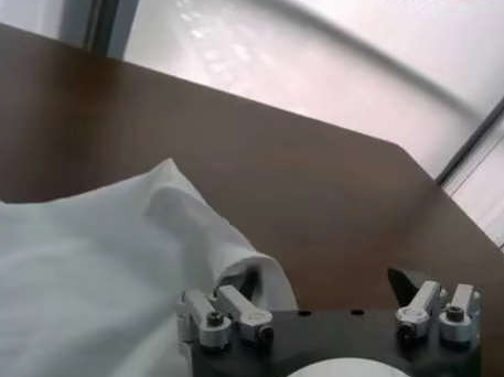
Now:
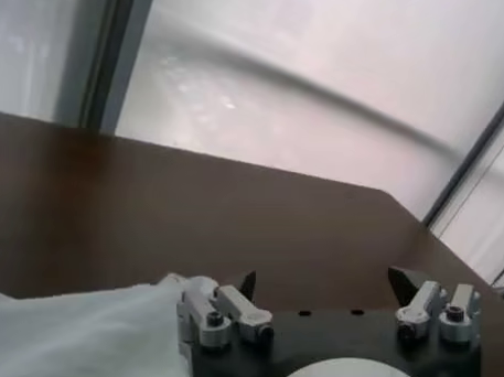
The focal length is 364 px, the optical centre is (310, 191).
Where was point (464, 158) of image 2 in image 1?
[484, 119]
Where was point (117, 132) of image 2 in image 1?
[125, 57]
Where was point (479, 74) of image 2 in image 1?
out of view
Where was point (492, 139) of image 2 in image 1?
out of view
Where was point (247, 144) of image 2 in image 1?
[260, 86]
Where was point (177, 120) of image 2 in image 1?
[187, 54]
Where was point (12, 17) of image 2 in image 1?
out of view
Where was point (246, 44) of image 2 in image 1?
out of view
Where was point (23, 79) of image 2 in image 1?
out of view
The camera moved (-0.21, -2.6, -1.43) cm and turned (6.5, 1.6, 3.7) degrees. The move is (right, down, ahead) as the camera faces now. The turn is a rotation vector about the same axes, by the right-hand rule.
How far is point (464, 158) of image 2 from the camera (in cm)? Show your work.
Same point in image 1: (484, 119)
Lens distortion: small
Without the rotation = (484, 119) rotated by (-6.5, -1.6, -3.7) degrees = (465, 151)
Disparity in y = 151 − 158 = -7 px, too small to triangulate
Estimated depth ≈ 130.6 cm
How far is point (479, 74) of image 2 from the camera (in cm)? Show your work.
Same point in image 1: out of view, so can't triangulate
Estimated depth ≈ 112.4 cm
